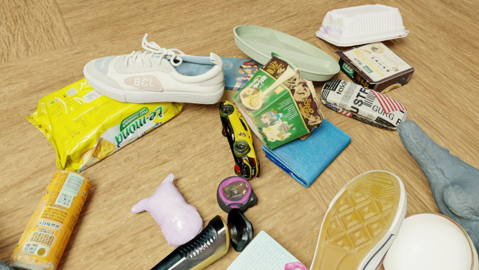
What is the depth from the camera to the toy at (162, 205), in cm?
51.4
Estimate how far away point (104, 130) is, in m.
0.59
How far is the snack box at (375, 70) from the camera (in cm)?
71.8
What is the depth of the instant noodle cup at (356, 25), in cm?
77.4
